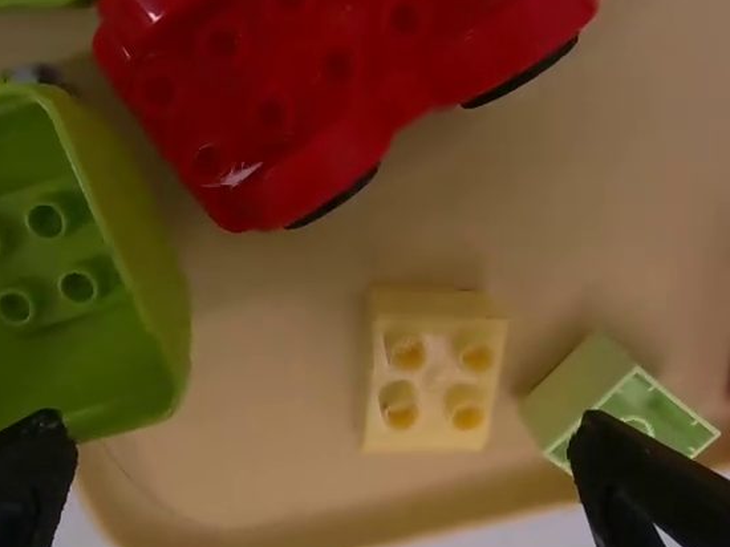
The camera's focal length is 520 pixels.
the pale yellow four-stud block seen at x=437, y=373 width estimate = 3.3 centimetres
